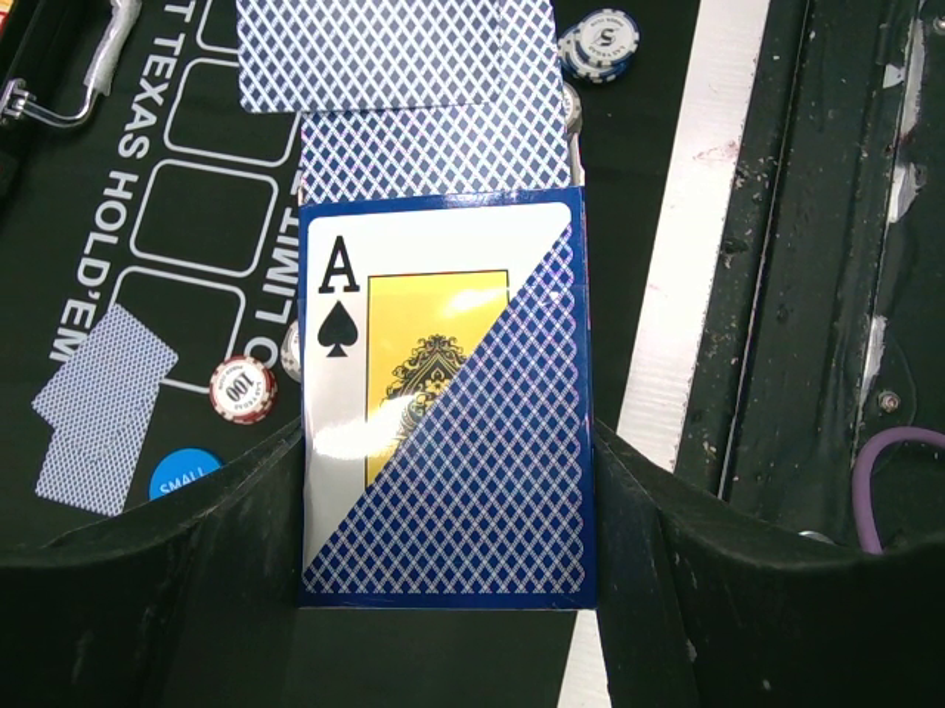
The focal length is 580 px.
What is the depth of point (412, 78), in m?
0.14
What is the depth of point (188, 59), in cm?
40.9
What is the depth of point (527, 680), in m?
0.32
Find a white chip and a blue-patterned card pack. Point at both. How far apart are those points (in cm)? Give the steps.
White chip: pixel (609, 36), depth: about 36.4 cm
Blue-patterned card pack: pixel (445, 303), depth: about 12.5 cm
Offset in the image plane: about 21.5 cm
Depth offset = 36.4 - 12.5 = 23.9 cm
Distance = sqrt(offset in the image plane^2 + depth offset^2) = sqrt(21.5^2 + 23.9^2) = 32.1 cm
